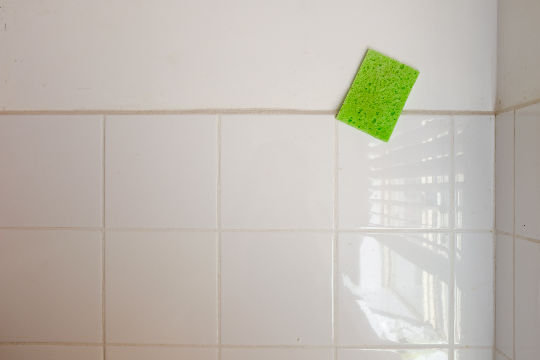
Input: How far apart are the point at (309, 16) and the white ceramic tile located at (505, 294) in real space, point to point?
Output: It's about 43.6 cm.
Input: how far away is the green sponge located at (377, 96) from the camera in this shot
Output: The green sponge located at (377, 96) sits about 49.1 cm away.
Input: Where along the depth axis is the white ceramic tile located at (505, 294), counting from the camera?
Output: Maybe 47.3 cm.
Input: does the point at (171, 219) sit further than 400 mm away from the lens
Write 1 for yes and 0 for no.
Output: 1
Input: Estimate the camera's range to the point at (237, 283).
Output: Estimated at 49.1 cm.
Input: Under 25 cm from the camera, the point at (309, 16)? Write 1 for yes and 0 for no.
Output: 0
